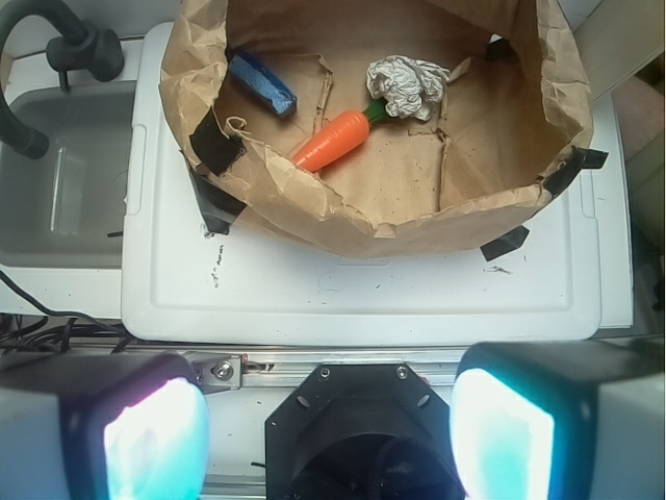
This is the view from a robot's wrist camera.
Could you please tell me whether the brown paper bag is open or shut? It is open.
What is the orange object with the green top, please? It is a carrot, probably a toy one.
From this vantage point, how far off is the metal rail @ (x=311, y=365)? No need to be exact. 28 centimetres
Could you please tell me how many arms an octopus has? An octopus has eight arms.
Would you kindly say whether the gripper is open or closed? The gripper is open, with its two fingers set wide apart.
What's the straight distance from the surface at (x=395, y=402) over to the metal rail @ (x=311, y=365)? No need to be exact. 7 centimetres
